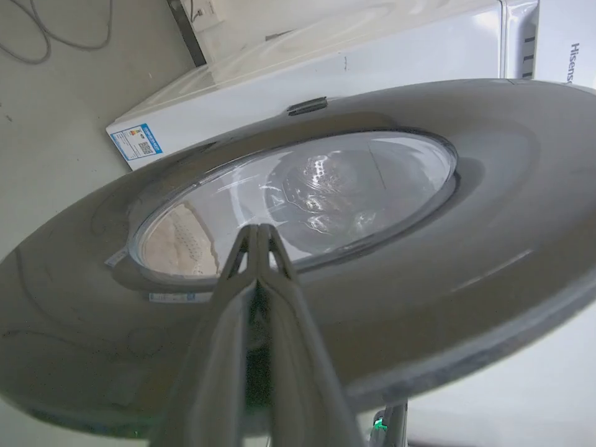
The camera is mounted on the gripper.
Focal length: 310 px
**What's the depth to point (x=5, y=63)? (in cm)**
45.2 centimeters

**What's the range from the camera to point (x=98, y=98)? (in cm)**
61.9 centimeters

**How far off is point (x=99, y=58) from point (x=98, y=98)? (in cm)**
9.8 centimeters

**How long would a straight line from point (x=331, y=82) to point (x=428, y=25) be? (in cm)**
16.0 centimeters

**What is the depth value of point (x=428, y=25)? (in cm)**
45.8 centimeters

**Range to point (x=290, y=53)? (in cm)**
61.3 centimeters

